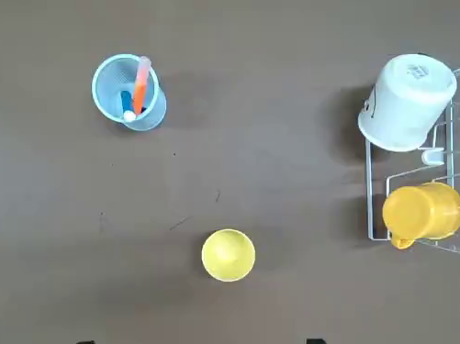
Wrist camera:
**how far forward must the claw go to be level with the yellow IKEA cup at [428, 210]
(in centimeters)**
Roughly 27cm.

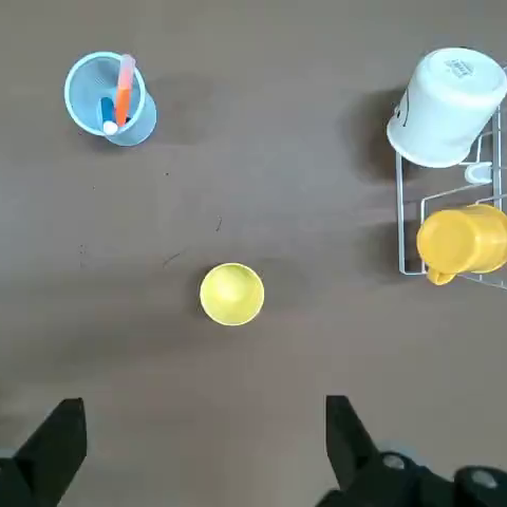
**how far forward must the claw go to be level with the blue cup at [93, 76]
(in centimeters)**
Roughly 35cm.

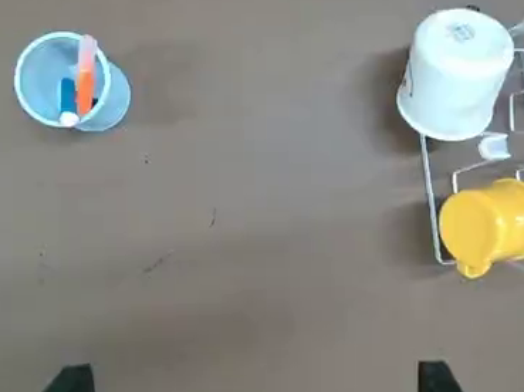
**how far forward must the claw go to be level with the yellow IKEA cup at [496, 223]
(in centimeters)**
Roughly 31cm.

